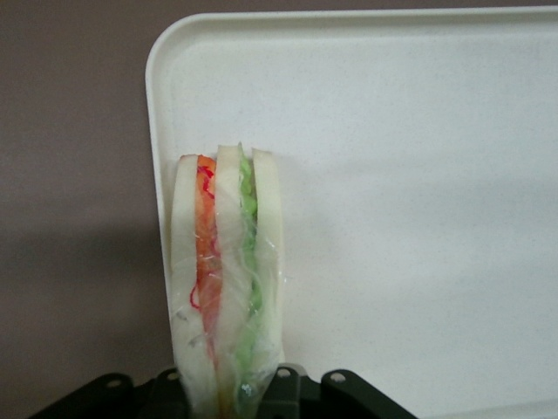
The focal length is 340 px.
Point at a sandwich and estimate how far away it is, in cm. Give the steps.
Location: (229, 280)
Endpoints: (169, 282), (282, 281)
Size in the image = sqrt((282 - 169)^2 + (282 - 281)^2) = 113 px
True size ≈ 4.4 cm
Depth = focal length * true size / size in the image = 340 * 4.4 / 113 = 13.2 cm
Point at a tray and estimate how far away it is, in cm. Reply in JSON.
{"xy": [410, 131], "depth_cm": 20.6}
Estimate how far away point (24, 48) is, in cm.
18.3
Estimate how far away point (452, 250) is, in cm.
21.3
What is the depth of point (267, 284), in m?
0.132
